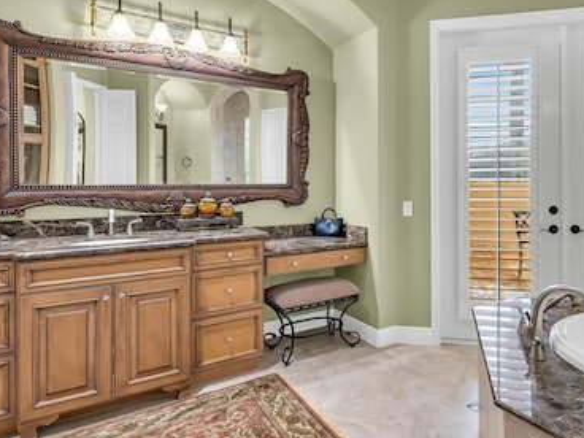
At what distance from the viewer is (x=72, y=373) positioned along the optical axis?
8.08ft

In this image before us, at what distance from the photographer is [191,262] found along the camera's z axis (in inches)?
107

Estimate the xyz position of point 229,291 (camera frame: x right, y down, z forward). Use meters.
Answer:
(-0.36, 0.43, 2.87)

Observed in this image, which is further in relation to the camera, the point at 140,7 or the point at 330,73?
the point at 330,73

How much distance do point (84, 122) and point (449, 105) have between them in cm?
246

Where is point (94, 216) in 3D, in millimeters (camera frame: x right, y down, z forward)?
(-1194, -34, 3012)

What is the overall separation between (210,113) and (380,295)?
1.85 meters

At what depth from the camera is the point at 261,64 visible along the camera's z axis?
3.45m

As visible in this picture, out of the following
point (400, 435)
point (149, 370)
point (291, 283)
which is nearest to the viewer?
point (400, 435)

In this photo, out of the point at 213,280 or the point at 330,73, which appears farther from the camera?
the point at 330,73

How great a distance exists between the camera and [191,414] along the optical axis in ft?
8.35

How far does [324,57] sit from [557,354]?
9.65 feet

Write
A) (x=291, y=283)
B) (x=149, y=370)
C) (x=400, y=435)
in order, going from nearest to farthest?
(x=400, y=435) < (x=149, y=370) < (x=291, y=283)

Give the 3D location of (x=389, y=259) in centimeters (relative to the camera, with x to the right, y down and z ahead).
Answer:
(77, 30, 337)

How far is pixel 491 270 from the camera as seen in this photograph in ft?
10.0

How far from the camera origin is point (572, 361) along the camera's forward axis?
4.73 ft

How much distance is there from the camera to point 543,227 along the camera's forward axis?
2885mm

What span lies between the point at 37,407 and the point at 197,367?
764 millimetres

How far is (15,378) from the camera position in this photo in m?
2.38

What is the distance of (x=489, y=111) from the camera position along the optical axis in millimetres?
2951

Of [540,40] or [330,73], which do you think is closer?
[540,40]

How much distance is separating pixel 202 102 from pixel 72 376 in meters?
1.87

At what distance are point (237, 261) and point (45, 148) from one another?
51.7 inches
